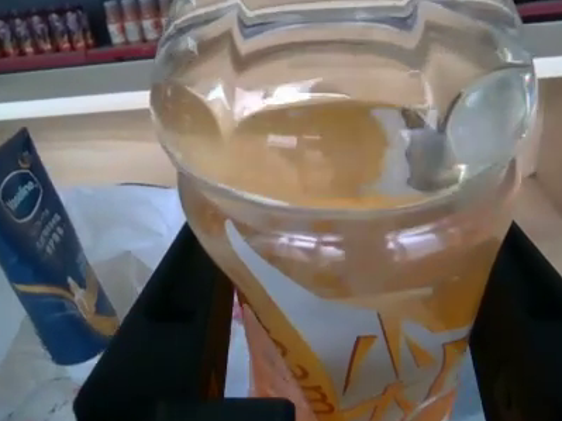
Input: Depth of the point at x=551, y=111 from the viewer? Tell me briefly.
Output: 490 millimetres from the camera.
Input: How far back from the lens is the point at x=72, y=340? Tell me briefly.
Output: Estimated at 340 millimetres.
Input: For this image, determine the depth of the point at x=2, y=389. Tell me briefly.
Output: 365 millimetres.
